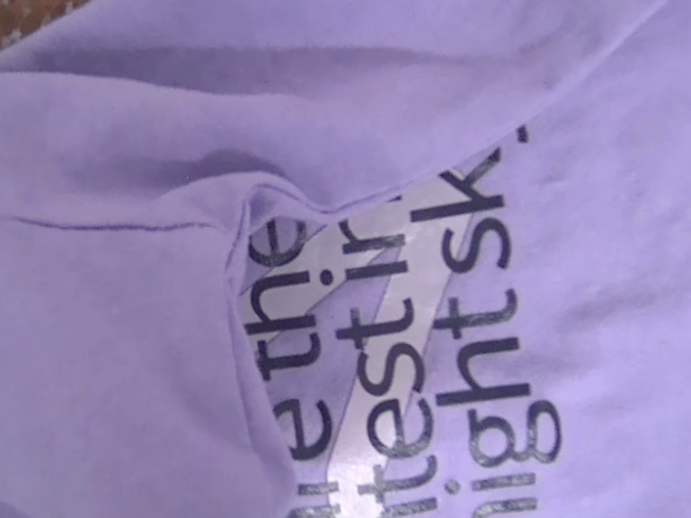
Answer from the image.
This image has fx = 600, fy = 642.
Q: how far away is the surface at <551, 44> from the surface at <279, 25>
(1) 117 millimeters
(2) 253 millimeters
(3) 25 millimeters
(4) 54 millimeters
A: 4
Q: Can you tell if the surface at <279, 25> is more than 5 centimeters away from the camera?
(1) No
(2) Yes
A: 2
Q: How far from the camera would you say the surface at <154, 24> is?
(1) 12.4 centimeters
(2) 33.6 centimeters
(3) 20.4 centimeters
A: 1
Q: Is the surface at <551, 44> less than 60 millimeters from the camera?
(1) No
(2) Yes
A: 1
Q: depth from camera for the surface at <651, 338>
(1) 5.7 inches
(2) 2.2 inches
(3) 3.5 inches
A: 1
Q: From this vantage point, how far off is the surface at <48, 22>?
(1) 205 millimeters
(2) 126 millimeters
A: 2
